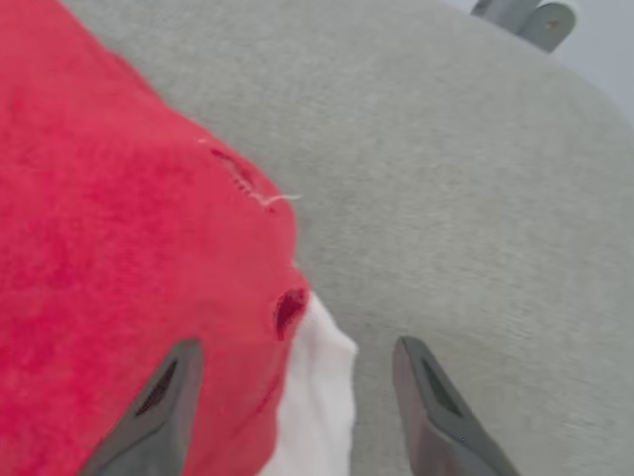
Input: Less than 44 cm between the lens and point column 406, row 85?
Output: Yes
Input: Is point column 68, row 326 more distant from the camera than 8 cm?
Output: Yes
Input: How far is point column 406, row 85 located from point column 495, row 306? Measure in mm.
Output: 123 mm
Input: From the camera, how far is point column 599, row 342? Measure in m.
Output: 0.245 m
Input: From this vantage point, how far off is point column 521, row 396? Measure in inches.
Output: 8.8 in
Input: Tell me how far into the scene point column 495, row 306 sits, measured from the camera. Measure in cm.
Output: 23.3 cm
